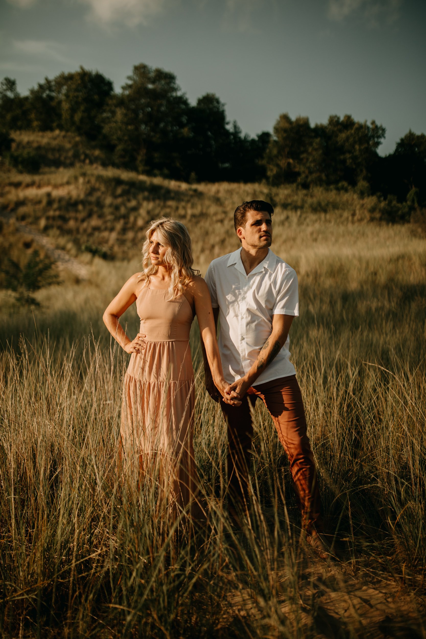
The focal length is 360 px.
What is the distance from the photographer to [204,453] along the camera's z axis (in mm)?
3047

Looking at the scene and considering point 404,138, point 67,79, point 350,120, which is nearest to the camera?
point 404,138

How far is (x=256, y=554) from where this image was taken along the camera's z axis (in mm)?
1778

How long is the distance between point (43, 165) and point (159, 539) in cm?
3221

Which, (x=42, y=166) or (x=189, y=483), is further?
(x=42, y=166)

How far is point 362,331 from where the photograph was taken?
5.93m

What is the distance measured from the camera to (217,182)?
132 ft

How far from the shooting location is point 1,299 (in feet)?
34.4

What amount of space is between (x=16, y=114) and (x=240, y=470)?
178ft

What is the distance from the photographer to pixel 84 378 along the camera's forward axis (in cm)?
388

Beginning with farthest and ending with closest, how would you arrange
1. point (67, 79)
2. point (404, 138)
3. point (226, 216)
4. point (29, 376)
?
point (67, 79) → point (226, 216) → point (404, 138) → point (29, 376)

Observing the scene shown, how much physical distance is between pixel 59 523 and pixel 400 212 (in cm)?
1737

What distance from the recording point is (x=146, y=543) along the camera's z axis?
1867 millimetres

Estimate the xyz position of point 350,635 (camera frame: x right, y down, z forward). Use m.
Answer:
(0.52, 1.20, 1.37)

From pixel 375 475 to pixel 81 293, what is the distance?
10.8 meters

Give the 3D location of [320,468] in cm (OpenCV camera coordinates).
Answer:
(85, 117, 284)

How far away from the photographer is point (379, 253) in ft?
34.9

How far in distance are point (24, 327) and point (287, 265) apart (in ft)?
20.6

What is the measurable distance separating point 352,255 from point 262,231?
373 inches

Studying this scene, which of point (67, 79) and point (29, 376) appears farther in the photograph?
point (67, 79)

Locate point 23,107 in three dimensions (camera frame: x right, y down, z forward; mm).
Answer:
(-23632, -26451, 44938)

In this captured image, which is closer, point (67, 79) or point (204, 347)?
point (204, 347)

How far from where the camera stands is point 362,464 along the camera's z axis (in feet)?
9.76
